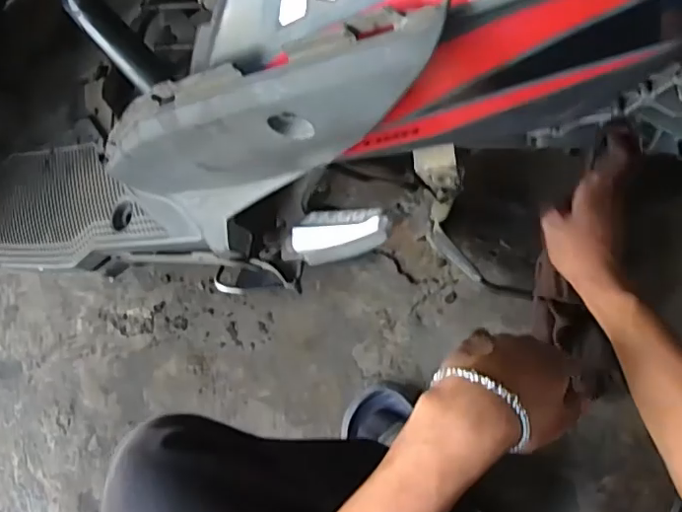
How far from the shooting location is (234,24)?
0.237m

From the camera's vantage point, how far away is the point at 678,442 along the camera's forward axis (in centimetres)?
34.6

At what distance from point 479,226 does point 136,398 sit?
0.518m

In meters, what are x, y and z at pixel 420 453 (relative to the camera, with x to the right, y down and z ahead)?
(0.039, 0.104, 0.306)

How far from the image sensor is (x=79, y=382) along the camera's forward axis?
80.6 cm

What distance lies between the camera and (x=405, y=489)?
300 mm

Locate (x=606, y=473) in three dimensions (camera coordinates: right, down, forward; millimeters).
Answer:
(318, 271, 662)

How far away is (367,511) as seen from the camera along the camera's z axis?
1.005 ft

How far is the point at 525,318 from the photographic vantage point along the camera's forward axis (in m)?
0.724

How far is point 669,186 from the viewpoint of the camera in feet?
2.378

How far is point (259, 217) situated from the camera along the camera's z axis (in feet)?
1.595

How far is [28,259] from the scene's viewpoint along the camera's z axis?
22.61 inches

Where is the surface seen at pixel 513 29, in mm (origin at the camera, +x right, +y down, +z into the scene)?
(56, -79, 194)

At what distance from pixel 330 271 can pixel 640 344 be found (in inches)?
17.66
